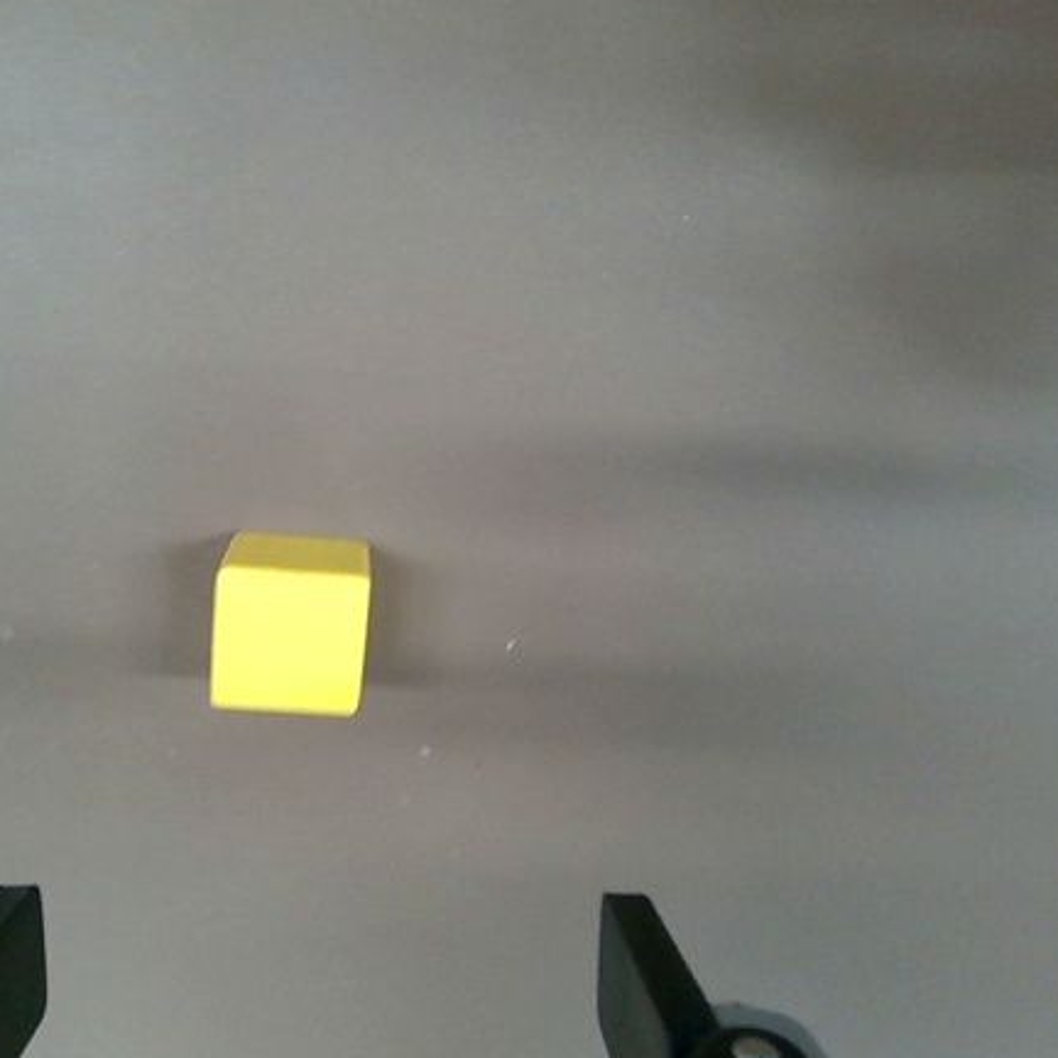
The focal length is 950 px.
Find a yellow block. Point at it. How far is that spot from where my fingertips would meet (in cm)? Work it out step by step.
Where the fingertips would meet: pixel (330, 917), depth ~ 16.4 cm
Yellow block: pixel (292, 598), depth ~ 31.0 cm
Ahead = object depth - fingertip depth = 31.0 - 16.4 = 14.6 cm
Right of the fingertips ~ -2.2 cm
Down from the fingertips ~ -5.1 cm
Total distance = sqrt(ahead**2 + right**2 + down**2) = sqrt(14.6**2 + (-2.2)**2 + (-5.1)**2) = 15.6 cm
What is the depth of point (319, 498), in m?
0.349
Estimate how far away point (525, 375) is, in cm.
33.9
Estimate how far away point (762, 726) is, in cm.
38.5
